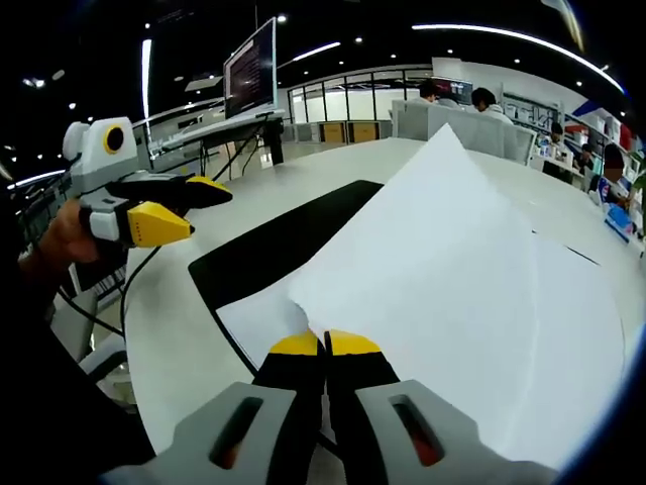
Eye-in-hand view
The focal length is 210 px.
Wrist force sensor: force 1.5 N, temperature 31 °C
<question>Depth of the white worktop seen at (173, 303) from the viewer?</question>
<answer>The white worktop seen at (173, 303) appears at a camera distance of 15.4cm.</answer>
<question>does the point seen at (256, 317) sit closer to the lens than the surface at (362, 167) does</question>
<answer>Yes.</answer>
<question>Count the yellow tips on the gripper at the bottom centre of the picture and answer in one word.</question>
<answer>Two</answer>
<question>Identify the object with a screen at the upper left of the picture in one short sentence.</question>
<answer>It is a computer monitor.</answer>
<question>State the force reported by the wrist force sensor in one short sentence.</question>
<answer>The wrist force sensor reports a force of 1.5 N.</answer>
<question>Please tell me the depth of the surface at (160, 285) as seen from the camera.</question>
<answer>The surface at (160, 285) lies at roughly 17.6cm from the camera.</answer>
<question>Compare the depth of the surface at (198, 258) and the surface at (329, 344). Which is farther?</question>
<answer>Comparing the surface at (198, 258) with the surface at (329, 344), the object at greater depth is the surface at (198, 258).</answer>
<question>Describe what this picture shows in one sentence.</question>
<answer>A gripper with yellow-tipped jaws holds white paper over a white table in a large office-like room, with another yellow-tipped gripper at the left and people in the background.</answer>
